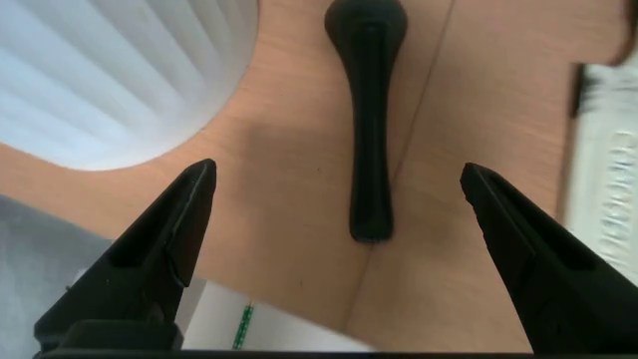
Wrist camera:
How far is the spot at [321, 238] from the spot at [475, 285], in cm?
~7.8 centimetres
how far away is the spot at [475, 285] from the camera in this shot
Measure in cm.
~15.9 centimetres
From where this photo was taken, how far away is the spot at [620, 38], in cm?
~18.9 centimetres
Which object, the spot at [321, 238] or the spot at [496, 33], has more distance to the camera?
the spot at [496, 33]
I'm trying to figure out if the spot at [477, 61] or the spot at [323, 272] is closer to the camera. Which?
the spot at [323, 272]
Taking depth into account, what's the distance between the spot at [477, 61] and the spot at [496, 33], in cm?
~2.5 centimetres
